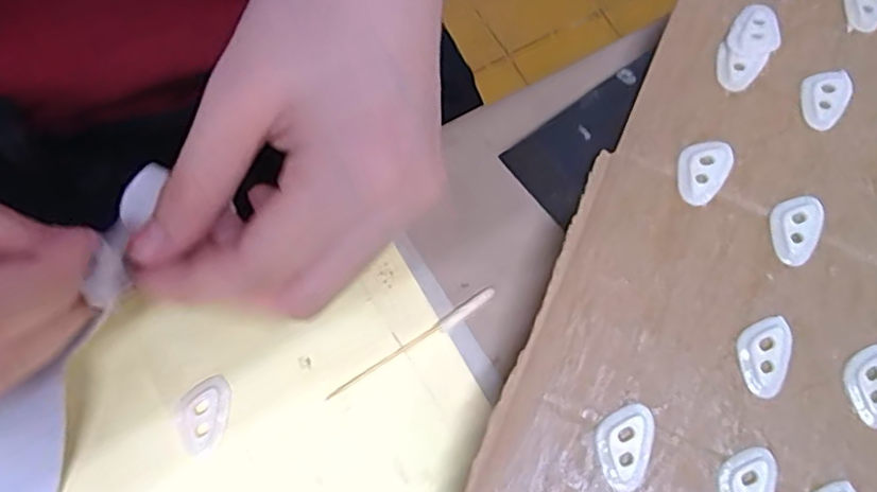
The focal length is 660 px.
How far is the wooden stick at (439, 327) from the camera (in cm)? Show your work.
Opposite edges: (329, 399), (493, 288)
True span ≈ 6.9 cm
Span in pixels = √((493 - 329)² + (399 - 288)²) = 198 px
Distance from the camera = focal length × true span / span in pixels = 660 × 6.9 / 198 = 23.0 cm
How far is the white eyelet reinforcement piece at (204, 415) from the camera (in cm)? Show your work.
Opposite edges: (206, 378), (198, 454)
True span ≈ 2.5 cm
Span in pixels = √((206 - 198)² + (454 - 378)²) = 76 px
Distance from the camera = focal length × true span / span in pixels = 660 × 2.5 / 76 = 21.7 cm
